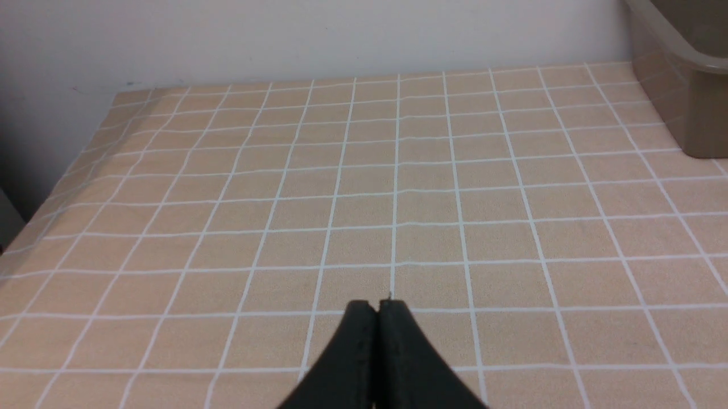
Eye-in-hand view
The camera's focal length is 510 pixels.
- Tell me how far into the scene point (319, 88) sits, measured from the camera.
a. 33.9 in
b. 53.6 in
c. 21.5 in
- c
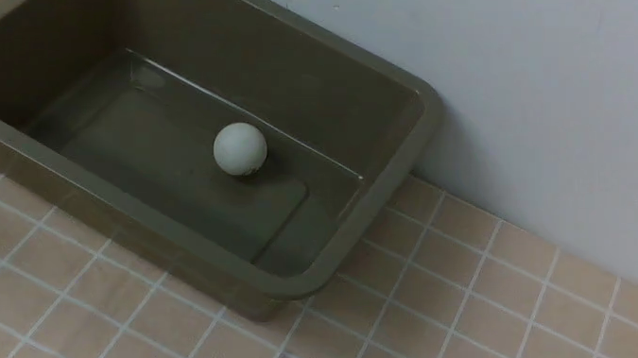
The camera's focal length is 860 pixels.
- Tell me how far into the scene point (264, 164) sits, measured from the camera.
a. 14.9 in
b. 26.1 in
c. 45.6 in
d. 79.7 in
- b
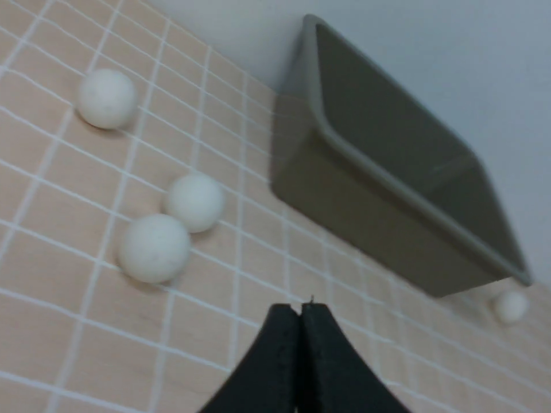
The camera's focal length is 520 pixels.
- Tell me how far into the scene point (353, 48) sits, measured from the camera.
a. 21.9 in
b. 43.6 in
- a
